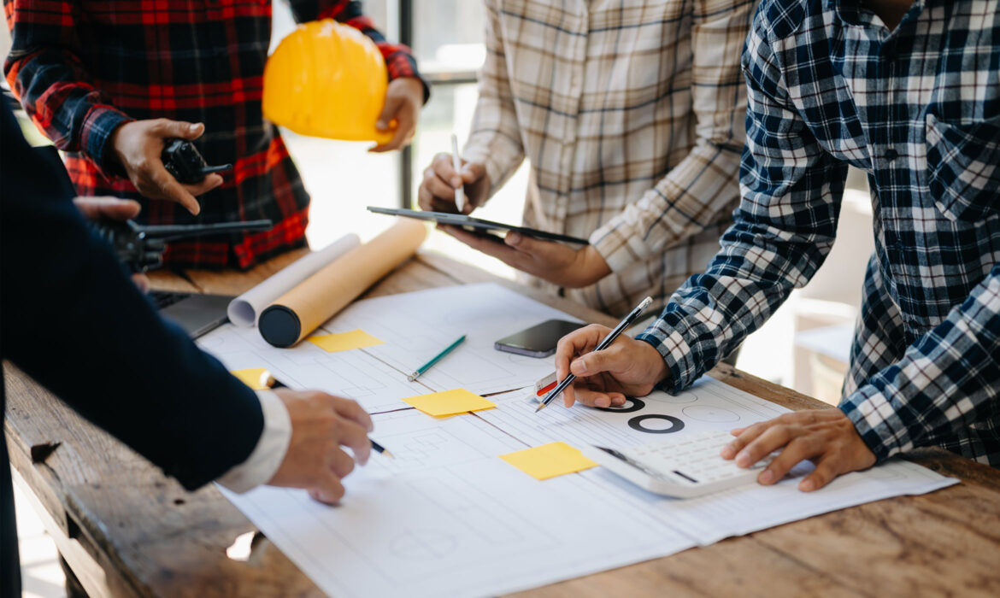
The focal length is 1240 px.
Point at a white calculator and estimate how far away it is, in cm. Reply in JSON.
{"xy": [678, 464], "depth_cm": 111.8}
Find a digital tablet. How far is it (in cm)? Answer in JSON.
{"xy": [476, 224], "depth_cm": 145.3}
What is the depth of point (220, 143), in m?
1.635
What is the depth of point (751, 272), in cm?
133.5
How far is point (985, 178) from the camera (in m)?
1.181
